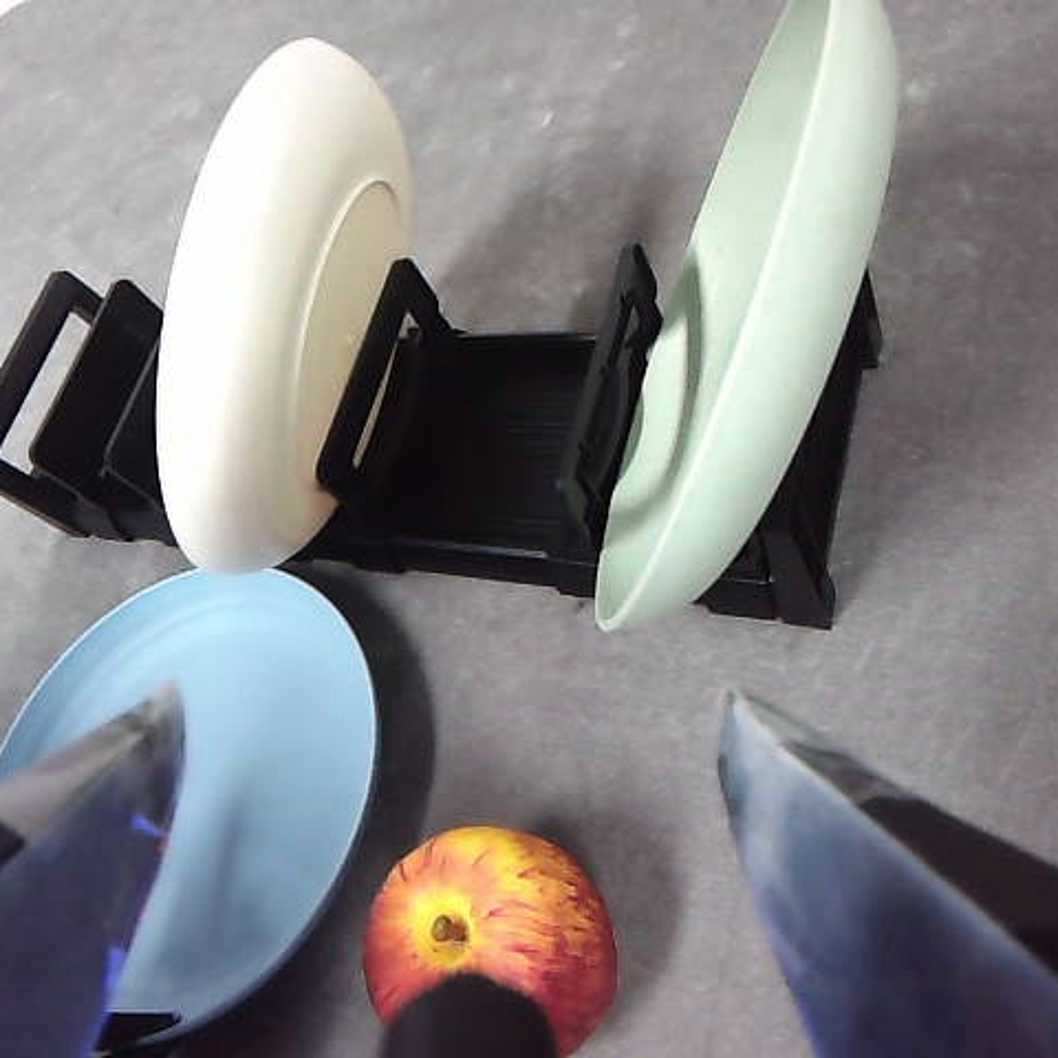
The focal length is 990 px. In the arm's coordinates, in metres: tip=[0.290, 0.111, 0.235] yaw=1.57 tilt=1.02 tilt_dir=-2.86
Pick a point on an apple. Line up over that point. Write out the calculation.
Apple: pixel (492, 926)
Going straight down, the gripper lands at: (746, 988)
Gap right in the image ≈ -0.057 m
Gap up in the image ≈ 0.010 m
Image right, in the arm's axes = (cos(yaw), sin(yaw)) = (cos(1.57), sin(1.57)) = (0.001, 1.000)
Image up, in the arm's axes = (-sin(yaw), cos(yaw)) = (-1.000, 0.001)
Move = gap right * image right + gap up * image up = -0.057 * (0.001, 1.000) + 0.010 * (-1.000, 0.001) = (-0.010, -0.057) m
Goal = tip + move = (0.290, 0.111) + (-0.010, -0.057) = (0.280, 0.054) m
Length of the move = sqrt((-0.010)^2 + (-0.057)^2) = 0.058 m
Already lined up (within 0.02 m)? 0.058 >= 0.02, so no
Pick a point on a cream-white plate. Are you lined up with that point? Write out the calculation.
Cream-white plate: pixel (283, 300)
Going straight down, the gripper lands at: (746, 988)
Gap right in the image ≈ -0.084 m
Gap up in the image ≈ 0.174 m
Image right, in the arm's axes = (cos(yaw), sin(yaw)) = (cos(1.57), sin(1.57)) = (0.001, 1.000)
Image up, in the arm's axes = (-sin(yaw), cos(yaw)) = (-1.000, 0.001)
Move = gap right * image right + gap up * image up = -0.084 * (0.001, 1.000) + 0.174 * (-1.000, 0.001) = (-0.174, -0.084) m
Goal = tip + move = (0.290, 0.111) + (-0.174, -0.084) = (0.116, 0.027) m
Length of the move = sqrt((-0.174)^2 + (-0.084)^2) = 0.193 m
Lined up (within 0.02 m)? 0.193 >= 0.02, so no
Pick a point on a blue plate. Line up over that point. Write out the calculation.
Blue plate: pixel (228, 748)
Going straight down, the gripper lands at: (746, 988)
Gap right in the image ≈ -0.202 m
Gap up in the image ≈ 0.106 m
Image right, in the arm's axes = (cos(yaw), sin(yaw)) = (cos(1.57), sin(1.57)) = (0.001, 1.000)
Image up, in the arm's axes = (-sin(yaw), cos(yaw)) = (-1.000, 0.001)
Move = gap right * image right + gap up * image up = -0.202 * (0.001, 1.000) + 0.106 * (-1.000, 0.001) = (-0.106, -0.202) m
Goal = tip + move = (0.290, 0.111) + (-0.106, -0.202) = (0.184, -0.091) m
Length of the move = sqrt((-0.106)^2 + (-0.202)^2) = 0.228 m
Already lined up (within 0.02 m)? 0.228 >= 0.02, so no
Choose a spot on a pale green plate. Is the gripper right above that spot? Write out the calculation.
Pale green plate: pixel (768, 285)
Going straight down, the gripper lands at: (746, 988)
Gap right in the image ≈ 0.052 m
Gap up in the image ≈ 0.102 m
Image right, in the arm's axes = (cos(yaw), sin(yaw)) = (cos(1.57), sin(1.57)) = (0.001, 1.000)
Image up, in the arm's axes = (-sin(yaw), cos(yaw)) = (-1.000, 0.001)
Move = gap right * image right + gap up * image up = 0.052 * (0.001, 1.000) + 0.102 * (-1.000, 0.001) = (-0.102, 0.052) m
Goal = tip + move = (0.290, 0.111) + (-0.102, 0.052) = (0.188, 0.163) m
Length of the move = sqrt((-0.102)^2 + 0.052^2) = 0.114 m
Lined up (within 0.02 m)? 0.114 >= 0.02, so no
